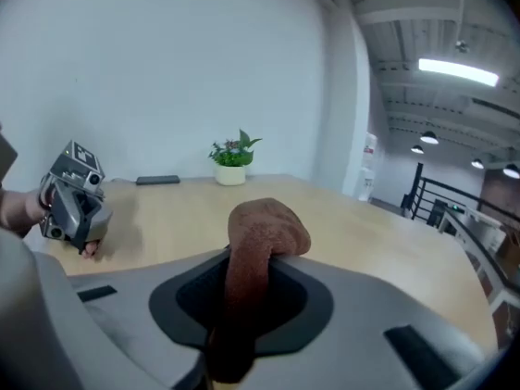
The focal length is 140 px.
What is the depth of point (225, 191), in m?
0.50
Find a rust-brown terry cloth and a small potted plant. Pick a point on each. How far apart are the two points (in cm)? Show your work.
Rust-brown terry cloth: pixel (265, 229), depth ≈ 9.5 cm
Small potted plant: pixel (230, 157), depth ≈ 53.7 cm
Difference in the image plane ≈ 13.9 cm
Depth difference = 53.7 - 9.5 = 44.2 cm
Distance = sqrt(difference in the image plane^2 + depth difference^2) = sqrt(13.9^2 + 44.2^2) = 46.3 cm
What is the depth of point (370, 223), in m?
0.35
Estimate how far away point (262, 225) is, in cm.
9.7
